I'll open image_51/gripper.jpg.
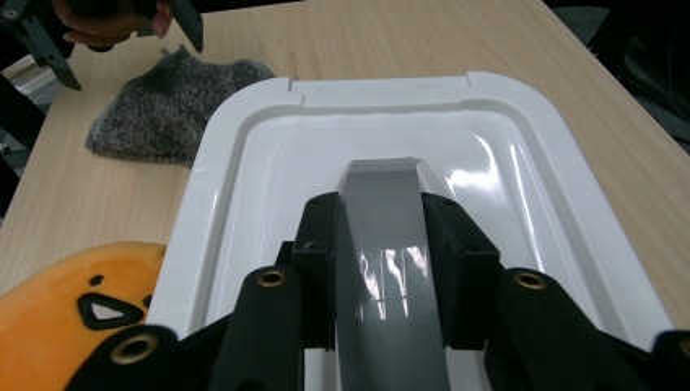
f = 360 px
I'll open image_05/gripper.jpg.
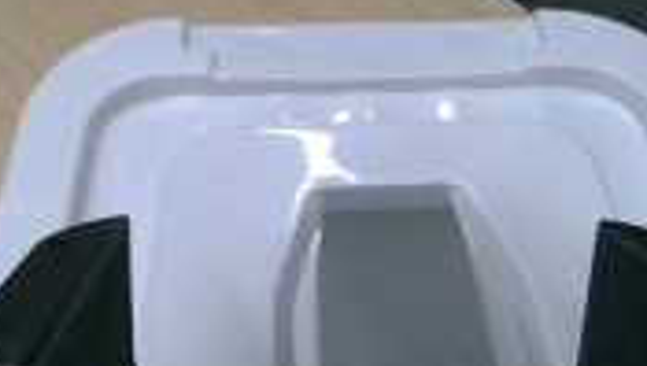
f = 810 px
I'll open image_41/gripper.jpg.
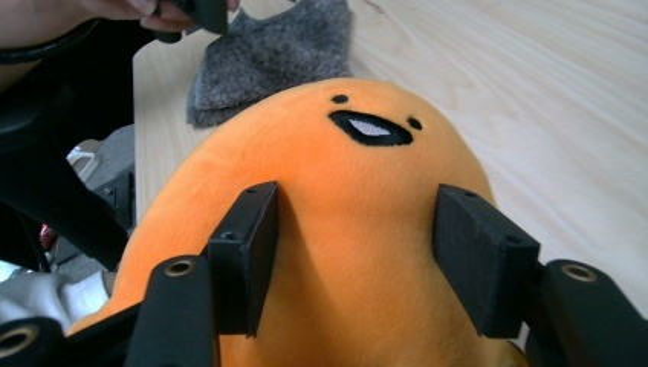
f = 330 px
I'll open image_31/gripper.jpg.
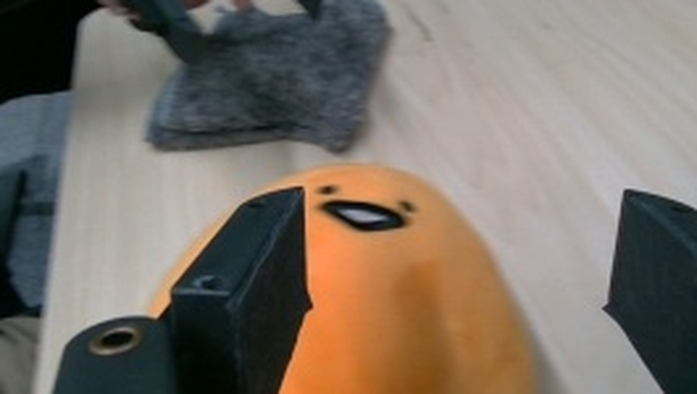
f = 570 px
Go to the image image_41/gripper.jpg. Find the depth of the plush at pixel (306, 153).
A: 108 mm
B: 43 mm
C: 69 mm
A
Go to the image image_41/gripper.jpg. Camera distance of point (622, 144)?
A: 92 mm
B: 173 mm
B
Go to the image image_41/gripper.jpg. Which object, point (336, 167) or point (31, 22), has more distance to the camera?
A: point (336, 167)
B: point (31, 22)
B
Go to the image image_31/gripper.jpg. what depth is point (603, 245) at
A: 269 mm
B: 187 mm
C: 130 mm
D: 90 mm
A
